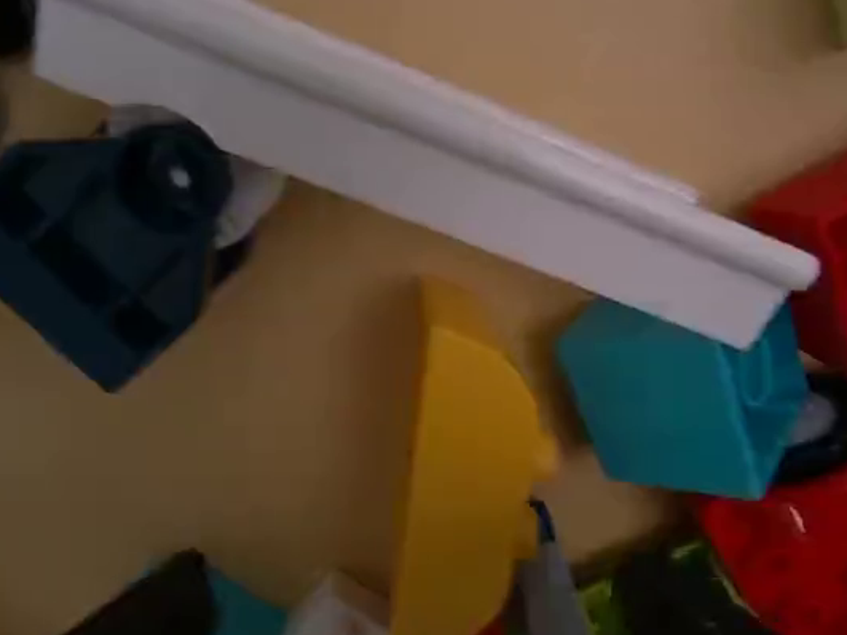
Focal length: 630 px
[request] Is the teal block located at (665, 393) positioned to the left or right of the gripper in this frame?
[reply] right
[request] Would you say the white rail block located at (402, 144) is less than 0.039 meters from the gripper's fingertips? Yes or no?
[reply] no
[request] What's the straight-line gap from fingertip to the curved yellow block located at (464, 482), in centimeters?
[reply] 1.7 centimeters
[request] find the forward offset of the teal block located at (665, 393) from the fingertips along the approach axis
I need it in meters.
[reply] 0.021 meters
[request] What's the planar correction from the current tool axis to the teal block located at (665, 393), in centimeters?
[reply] right: 4.2 centimeters, up: 2.1 centimeters
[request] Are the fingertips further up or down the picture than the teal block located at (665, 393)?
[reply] down
